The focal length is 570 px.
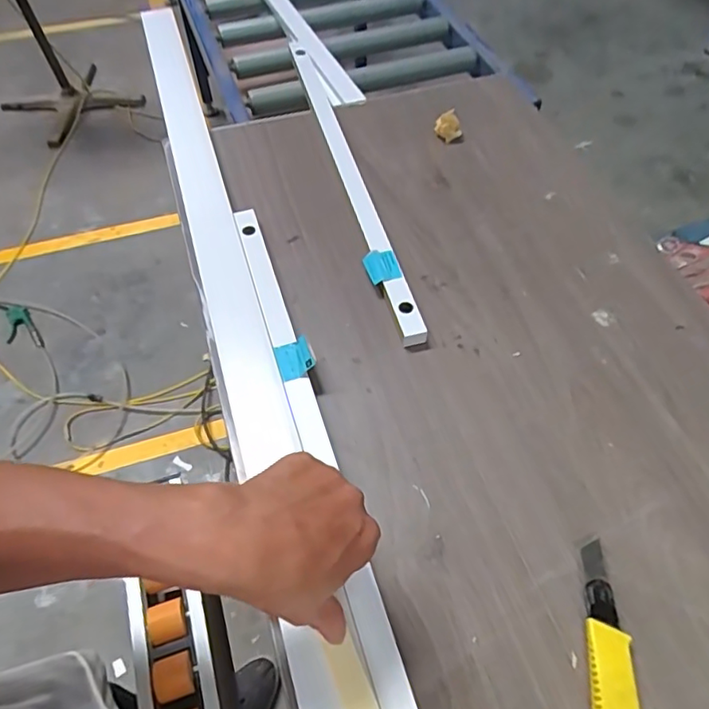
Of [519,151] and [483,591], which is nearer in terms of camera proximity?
[483,591]

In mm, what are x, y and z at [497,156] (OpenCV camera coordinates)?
(184, -254, 731)

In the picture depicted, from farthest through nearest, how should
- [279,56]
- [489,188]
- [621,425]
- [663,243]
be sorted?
[279,56] → [663,243] → [489,188] → [621,425]

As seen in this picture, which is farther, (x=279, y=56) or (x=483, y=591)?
(x=279, y=56)

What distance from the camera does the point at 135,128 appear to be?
2341mm

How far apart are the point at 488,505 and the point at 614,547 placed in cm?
10.0

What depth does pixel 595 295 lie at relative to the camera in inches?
23.16

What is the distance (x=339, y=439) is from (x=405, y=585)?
0.131m

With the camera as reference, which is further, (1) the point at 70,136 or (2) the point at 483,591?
(1) the point at 70,136

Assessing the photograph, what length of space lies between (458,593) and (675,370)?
0.981 ft

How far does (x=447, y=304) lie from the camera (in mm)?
587

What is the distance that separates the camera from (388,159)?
0.697 meters

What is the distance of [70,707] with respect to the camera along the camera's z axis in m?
0.453

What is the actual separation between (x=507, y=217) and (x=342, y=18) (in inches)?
53.74

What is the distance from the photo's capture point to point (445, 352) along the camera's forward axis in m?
0.553

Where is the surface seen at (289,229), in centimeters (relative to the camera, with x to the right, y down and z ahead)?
(-7.4, -14.3, 65.0)

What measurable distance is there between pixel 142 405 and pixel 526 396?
4.144 feet

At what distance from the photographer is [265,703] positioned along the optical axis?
1.121 meters

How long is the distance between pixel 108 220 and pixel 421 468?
1.991 m

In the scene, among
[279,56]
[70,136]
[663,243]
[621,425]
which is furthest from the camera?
[70,136]

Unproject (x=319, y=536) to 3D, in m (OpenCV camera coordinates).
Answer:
(-0.019, 0.098, 0.306)

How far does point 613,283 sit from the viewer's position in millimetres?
597

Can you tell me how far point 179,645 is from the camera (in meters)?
0.419
